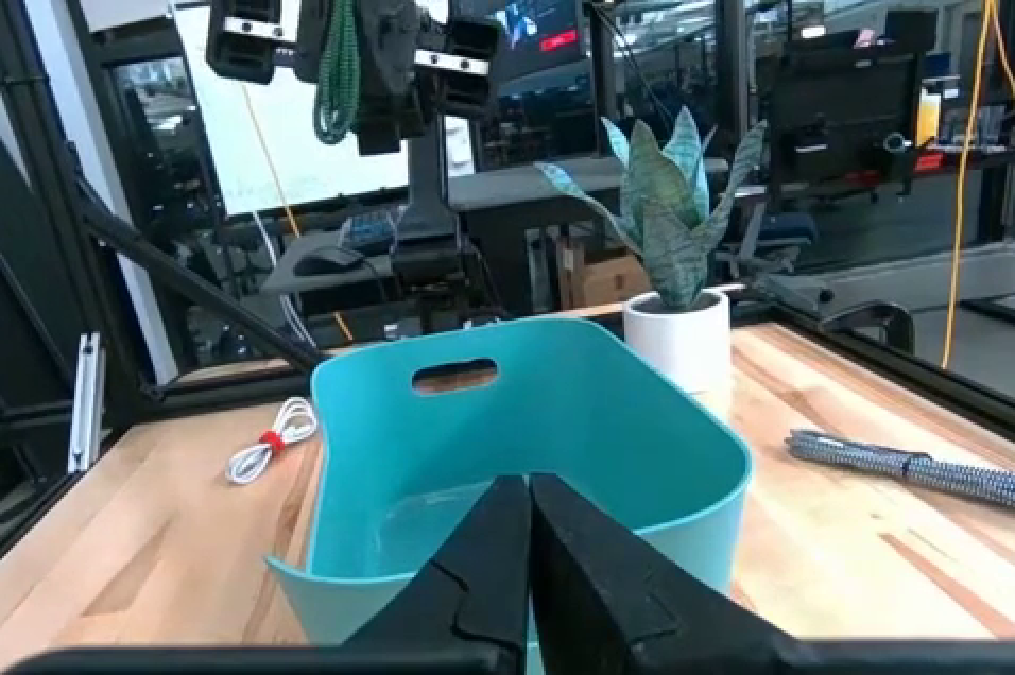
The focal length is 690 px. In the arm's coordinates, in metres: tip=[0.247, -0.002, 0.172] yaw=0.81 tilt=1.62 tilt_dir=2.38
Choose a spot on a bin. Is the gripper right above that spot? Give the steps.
Bin: pixel (506, 459)
Spot straight below the gripper: below the image
Gap right in the image ≈ -0.004 m
Gap up in the image ≈ 0.348 m
Image right, in the arm's axes = (cos(yaw), sin(yaw)) = (cos(0.81), sin(0.81)) = (0.689, 0.724)
Image up, in the arm's axes = (-sin(yaw), cos(yaw)) = (-0.724, 0.689)
Move = gap right × image right + gap up × image up = -0.004 × (0.689, 0.724) + 0.348 × (-0.724, 0.689) = (-0.255, 0.237) m
Goal = tip + move = (0.247, -0.002) + (-0.255, 0.237) = (-0.008, 0.235) m
Length of the move = √((-0.255)² + 0.237²) = 0.348 m
Lined up (within 0.02 m)? 0.348 ≥ 0.02, so no
